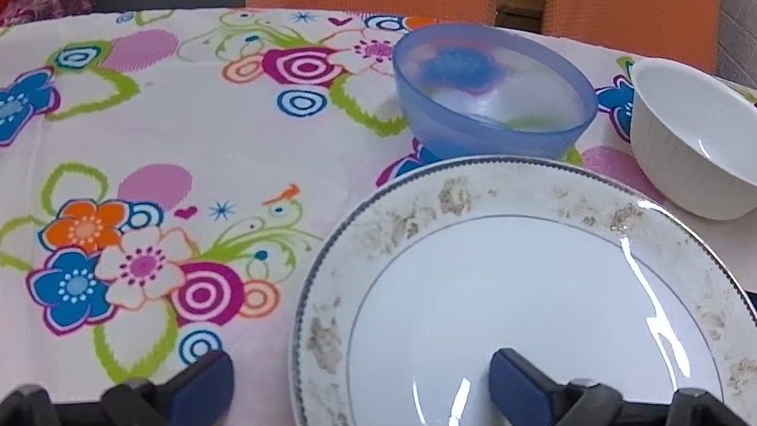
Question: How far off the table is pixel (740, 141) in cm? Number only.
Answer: 2.8

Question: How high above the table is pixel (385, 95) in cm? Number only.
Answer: 0.0

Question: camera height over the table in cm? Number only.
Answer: 14.9

